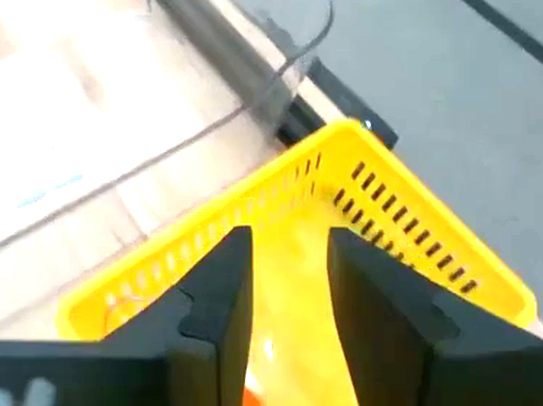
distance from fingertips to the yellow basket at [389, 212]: 12.5 centimeters
